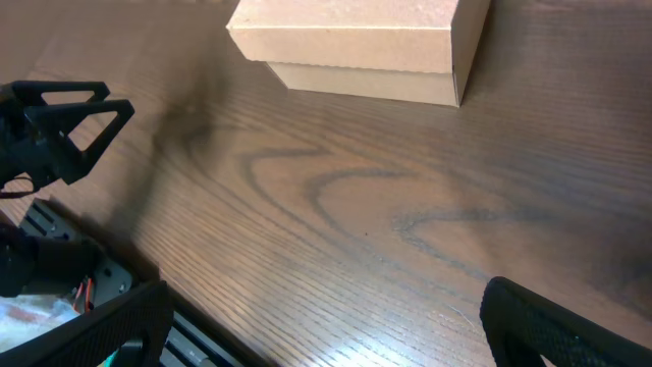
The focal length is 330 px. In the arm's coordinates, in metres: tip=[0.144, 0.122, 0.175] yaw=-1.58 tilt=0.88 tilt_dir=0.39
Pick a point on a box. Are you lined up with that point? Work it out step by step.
Box: at (383, 49)
Going straight down, the gripper lands at: (425, 306)
Gap right in the picture ~ 0.000 m
Gap up in the picture ~ 0.174 m
Picture right, in the arm's axes = (cos(yaw), sin(yaw)) = (cos(-1.58), sin(-1.58)) = (-0.009, -1.000)
Picture up, in the arm's axes = (-sin(yaw), cos(yaw)) = (1.000, -0.009)
Move = gap right * picture right + gap up * picture up = 0.000 * (-0.009, -1.000) + 0.174 * (1.000, -0.009) = (0.174, -0.002) m
Target = tip + move = (0.144, 0.122) + (0.174, -0.002) = (0.318, 0.120) m
Distance to move = sqrt(0.174**2 + (-0.002)**2) = 0.174 m
Lined up (within 0.02 m)? 0.174 >= 0.02, so no
